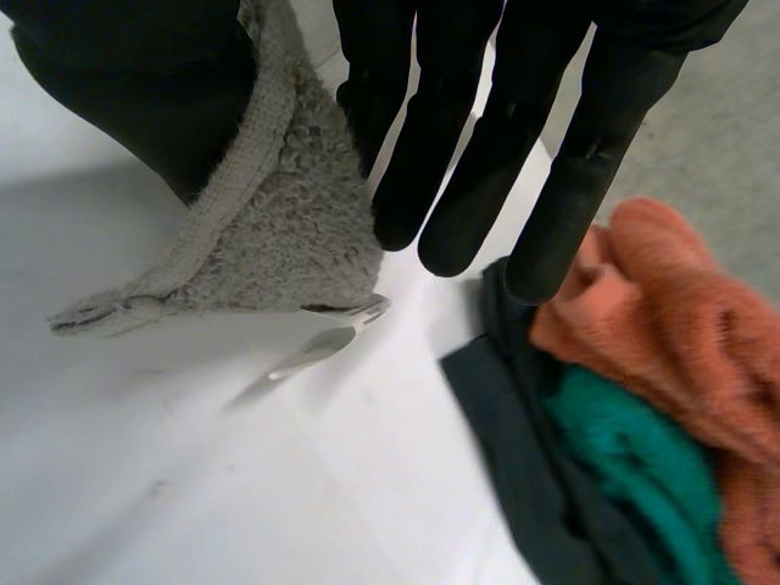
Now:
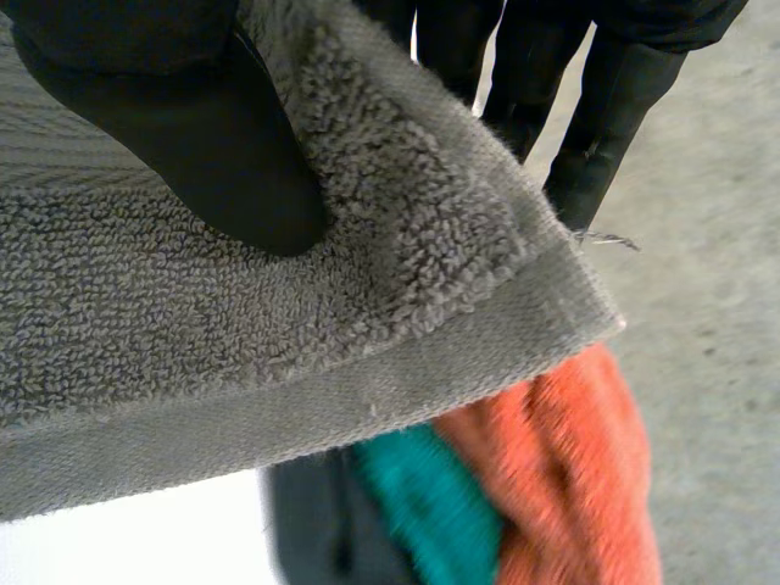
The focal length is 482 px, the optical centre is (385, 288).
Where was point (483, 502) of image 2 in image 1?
[691, 442]
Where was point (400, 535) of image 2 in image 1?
[620, 490]
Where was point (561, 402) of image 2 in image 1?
[757, 333]
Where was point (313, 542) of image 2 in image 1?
[546, 515]
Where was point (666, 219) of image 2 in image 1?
[741, 146]
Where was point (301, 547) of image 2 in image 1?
[537, 522]
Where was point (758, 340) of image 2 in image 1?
out of view
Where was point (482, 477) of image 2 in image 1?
[685, 419]
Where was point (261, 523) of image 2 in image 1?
[495, 510]
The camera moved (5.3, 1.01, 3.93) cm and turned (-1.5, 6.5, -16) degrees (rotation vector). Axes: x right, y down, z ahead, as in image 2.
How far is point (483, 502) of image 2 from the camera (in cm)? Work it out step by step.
Same point in image 1: (691, 442)
Lens distortion: small
Without the rotation = (691, 442) rotated by (1.5, -6.5, 16) degrees = (570, 486)
Parallax in x = 570 - 483 = 87 px
Pixels from centre = 570 - 385 = 185 px
Depth = (focal length * move right - pixels from centre * move ahead) / parallax = (482 * 5.3 - 185 * 3.93) / 87 = (2554.6 - 727.05) / 87 = 1827.55 / 87 = 21.0 cm
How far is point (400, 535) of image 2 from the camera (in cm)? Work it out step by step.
Same point in image 1: (620, 490)
Lens distortion: small
Without the rotation = (620, 490) rotated by (1.5, -6.5, 16) degrees = (496, 514)
Parallax in x = 496 - 400 = 96 px
Pixels from centre = 496 - 385 = 111 px
Depth = (focal length * move right - pixels from centre * move ahead) / parallax = (482 * 5.3 - 111 * 3.93) / 96 = (2554.6 - 436.23) / 96 = 2118.37 / 96 = 22.1 cm
